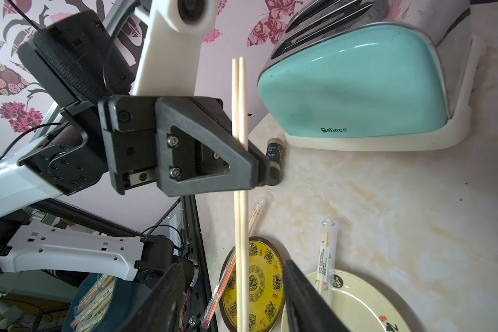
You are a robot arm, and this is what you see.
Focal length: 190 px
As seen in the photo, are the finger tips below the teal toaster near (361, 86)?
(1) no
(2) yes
2
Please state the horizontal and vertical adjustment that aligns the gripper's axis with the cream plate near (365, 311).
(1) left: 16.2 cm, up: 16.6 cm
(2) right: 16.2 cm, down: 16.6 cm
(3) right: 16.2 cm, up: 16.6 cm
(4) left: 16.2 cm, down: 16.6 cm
2
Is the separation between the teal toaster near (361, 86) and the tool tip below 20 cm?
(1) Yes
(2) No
2
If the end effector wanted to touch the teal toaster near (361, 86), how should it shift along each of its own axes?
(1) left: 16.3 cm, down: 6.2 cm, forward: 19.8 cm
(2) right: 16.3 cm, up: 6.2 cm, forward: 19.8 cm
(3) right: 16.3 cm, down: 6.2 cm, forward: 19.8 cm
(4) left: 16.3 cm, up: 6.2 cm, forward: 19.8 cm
2
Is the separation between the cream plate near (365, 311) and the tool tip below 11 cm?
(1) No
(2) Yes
1
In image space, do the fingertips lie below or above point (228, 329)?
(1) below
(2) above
2
